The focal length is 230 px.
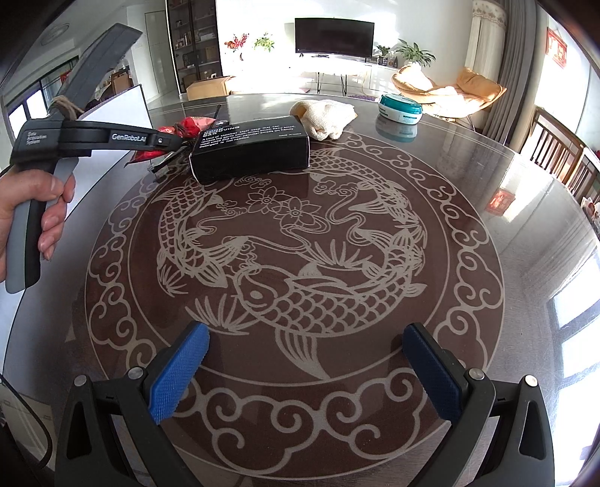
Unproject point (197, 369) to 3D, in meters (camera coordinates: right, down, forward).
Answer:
(-0.055, 0.058, 0.100)

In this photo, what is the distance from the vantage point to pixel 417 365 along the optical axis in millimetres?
88

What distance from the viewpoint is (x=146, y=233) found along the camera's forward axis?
15.7 centimetres

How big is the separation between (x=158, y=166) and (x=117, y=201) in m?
0.065

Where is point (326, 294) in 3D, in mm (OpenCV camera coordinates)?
(12, 21, 127)

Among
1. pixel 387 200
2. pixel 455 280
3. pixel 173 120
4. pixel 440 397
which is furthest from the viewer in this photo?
pixel 173 120

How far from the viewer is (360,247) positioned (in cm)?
14.7

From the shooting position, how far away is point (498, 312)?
0.373 ft

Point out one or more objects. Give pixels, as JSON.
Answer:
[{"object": "round table", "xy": [525, 209]}]

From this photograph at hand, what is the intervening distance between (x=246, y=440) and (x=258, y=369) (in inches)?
1.49

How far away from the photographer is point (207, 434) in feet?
0.263

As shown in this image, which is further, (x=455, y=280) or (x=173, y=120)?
(x=173, y=120)

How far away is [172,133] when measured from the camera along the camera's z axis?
18.5 cm

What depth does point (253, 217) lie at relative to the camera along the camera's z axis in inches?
6.42

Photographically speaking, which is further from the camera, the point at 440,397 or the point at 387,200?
the point at 387,200

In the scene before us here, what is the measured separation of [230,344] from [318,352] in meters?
0.045

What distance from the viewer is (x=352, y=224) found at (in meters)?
0.158

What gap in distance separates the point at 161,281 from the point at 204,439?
100 millimetres
